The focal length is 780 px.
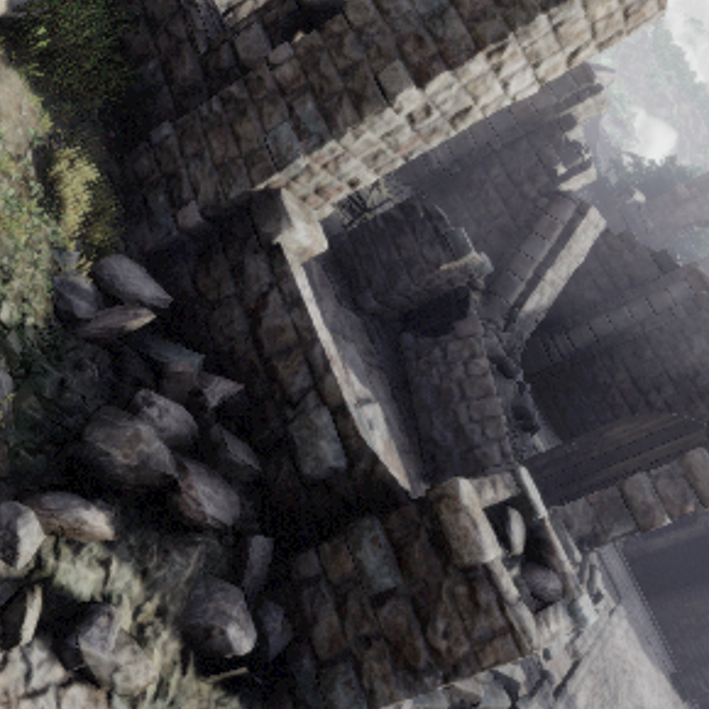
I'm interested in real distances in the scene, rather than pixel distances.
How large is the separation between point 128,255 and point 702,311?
20.7 metres

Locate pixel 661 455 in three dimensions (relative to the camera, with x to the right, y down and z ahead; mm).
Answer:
(5967, 1786, 16874)

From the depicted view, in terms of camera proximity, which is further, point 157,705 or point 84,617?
point 157,705

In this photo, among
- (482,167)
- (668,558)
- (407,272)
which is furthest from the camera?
(668,558)

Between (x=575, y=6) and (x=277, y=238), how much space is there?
3.69 metres

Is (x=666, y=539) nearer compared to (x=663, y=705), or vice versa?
(x=663, y=705)

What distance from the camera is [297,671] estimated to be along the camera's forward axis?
7.31 m

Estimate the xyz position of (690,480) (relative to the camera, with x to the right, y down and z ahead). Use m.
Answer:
(4.95, 1.71, 12.91)

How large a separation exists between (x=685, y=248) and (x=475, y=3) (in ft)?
199

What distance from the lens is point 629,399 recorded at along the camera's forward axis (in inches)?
990

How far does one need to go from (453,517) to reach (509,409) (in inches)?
481

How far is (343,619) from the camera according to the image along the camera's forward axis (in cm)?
719

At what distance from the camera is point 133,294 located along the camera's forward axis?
7.44 m

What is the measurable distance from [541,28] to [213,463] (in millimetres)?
5006

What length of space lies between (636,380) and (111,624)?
71.8ft

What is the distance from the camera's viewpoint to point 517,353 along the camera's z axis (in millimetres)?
22062

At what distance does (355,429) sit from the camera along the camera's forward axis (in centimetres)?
761

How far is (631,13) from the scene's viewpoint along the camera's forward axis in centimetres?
752

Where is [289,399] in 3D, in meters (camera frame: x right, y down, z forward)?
(-0.66, 0.39, 7.90)

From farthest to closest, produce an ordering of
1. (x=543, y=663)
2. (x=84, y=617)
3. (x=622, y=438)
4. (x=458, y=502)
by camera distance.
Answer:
1. (x=622, y=438)
2. (x=543, y=663)
3. (x=458, y=502)
4. (x=84, y=617)

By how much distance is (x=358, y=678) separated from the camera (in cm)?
710

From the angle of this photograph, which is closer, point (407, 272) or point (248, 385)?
point (248, 385)

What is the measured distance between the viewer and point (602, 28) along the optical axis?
7.57m
